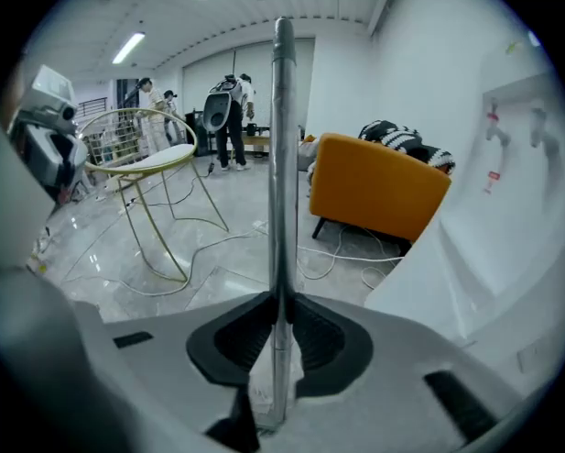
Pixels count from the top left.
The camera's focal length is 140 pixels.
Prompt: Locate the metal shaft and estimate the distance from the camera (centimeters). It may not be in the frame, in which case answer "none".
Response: (282, 179), 7.1 centimetres

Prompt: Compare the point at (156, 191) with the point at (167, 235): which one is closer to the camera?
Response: The point at (167, 235)

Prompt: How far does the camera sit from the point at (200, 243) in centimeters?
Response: 69.9 centimetres

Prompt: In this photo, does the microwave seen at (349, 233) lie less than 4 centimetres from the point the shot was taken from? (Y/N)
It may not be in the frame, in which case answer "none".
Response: none

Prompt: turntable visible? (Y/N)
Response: N

